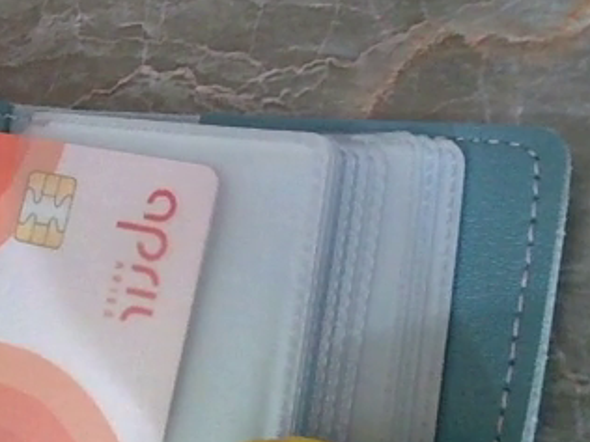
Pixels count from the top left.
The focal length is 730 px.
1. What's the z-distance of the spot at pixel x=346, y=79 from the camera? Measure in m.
0.116 metres
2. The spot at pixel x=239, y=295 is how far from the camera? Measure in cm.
9.7 centimetres
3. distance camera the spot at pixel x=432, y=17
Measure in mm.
111 millimetres
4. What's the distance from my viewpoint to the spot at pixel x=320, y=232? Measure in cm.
9.5 centimetres
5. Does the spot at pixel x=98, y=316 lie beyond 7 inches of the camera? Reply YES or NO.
NO
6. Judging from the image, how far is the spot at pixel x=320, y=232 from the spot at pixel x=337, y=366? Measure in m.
0.017 metres
